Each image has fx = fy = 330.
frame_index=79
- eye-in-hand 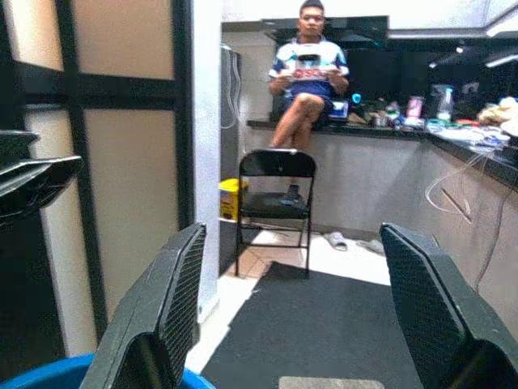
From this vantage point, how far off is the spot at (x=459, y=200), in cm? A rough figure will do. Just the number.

119

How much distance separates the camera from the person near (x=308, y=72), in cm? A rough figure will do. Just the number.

177

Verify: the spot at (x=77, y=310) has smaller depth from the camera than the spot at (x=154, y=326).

No.

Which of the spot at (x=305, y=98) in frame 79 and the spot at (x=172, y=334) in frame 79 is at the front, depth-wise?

spot at (x=172, y=334) in frame 79

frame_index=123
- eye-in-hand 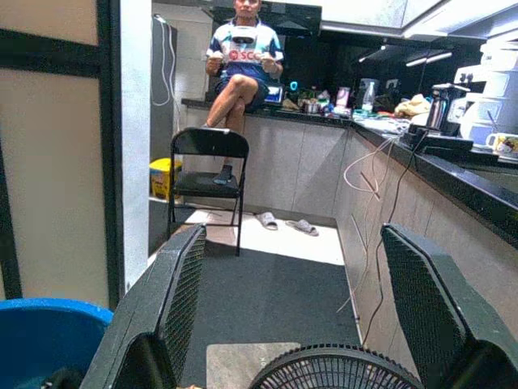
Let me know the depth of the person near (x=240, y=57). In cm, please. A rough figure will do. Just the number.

177

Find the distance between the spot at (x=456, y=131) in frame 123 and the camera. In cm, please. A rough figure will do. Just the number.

136

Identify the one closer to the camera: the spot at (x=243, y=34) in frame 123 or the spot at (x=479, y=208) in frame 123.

spot at (x=479, y=208) in frame 123

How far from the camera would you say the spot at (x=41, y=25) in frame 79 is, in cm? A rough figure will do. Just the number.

67

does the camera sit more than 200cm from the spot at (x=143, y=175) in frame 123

No.

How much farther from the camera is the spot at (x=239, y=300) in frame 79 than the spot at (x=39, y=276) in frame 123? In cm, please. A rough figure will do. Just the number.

54

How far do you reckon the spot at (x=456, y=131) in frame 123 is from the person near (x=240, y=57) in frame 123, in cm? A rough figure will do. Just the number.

112

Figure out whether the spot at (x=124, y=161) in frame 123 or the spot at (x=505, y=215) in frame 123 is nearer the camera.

spot at (x=505, y=215) in frame 123

